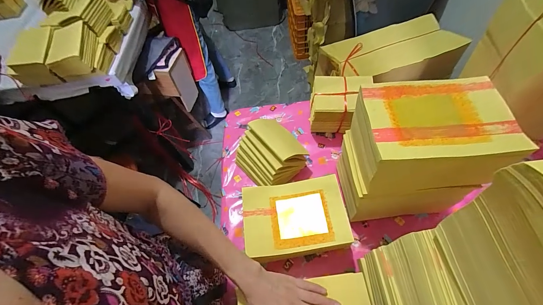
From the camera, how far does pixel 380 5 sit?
1071 mm

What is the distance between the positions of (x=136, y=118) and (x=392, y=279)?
125.1cm

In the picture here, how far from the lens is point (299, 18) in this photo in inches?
65.81

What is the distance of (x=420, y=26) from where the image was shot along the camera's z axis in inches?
35.47

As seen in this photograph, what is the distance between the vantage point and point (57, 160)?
24.5 centimetres

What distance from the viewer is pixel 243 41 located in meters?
2.159

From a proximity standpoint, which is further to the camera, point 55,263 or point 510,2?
point 510,2

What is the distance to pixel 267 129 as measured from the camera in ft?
2.158

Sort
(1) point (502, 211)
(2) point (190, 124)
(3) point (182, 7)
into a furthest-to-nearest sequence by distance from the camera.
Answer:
(2) point (190, 124), (3) point (182, 7), (1) point (502, 211)

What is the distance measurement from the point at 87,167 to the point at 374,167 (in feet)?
1.324

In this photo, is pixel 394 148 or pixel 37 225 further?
pixel 394 148

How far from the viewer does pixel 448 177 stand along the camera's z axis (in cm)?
42.5

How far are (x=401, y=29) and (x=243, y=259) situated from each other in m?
0.985

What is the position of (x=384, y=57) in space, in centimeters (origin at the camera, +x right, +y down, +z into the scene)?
(41.6, -35.2, 89.1)

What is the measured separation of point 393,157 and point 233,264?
311 mm

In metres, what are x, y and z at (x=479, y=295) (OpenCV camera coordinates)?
(0.224, 0.154, 0.261)

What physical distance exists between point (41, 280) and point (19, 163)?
101 mm

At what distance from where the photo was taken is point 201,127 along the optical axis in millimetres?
1611

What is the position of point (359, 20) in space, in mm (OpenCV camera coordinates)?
(430, -641, 1175)

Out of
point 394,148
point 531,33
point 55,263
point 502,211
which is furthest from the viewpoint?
point 531,33

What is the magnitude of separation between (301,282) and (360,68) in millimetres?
765

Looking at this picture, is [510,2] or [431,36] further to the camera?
[431,36]

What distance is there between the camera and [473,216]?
0.835 ft
